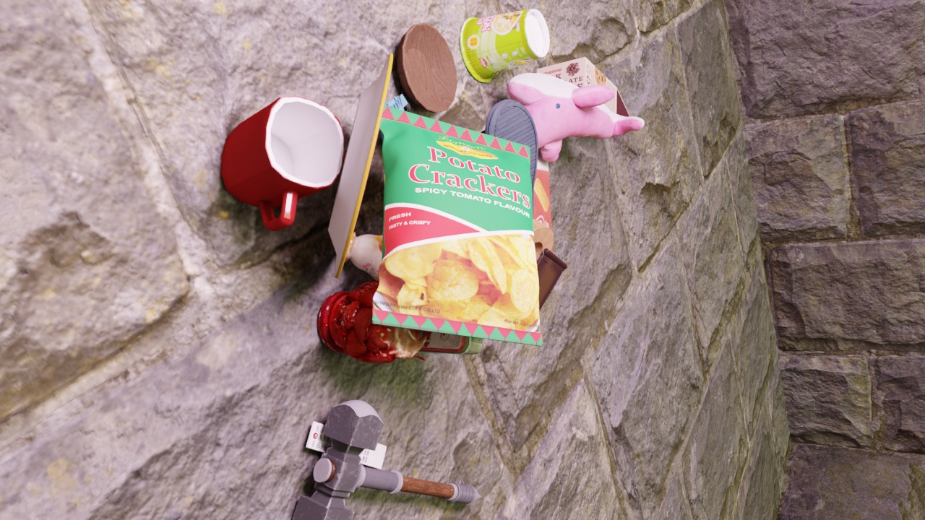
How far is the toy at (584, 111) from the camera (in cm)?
107.4
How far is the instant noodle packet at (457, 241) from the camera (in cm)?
72.4
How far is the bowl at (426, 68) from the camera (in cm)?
88.4
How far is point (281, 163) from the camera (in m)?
0.59
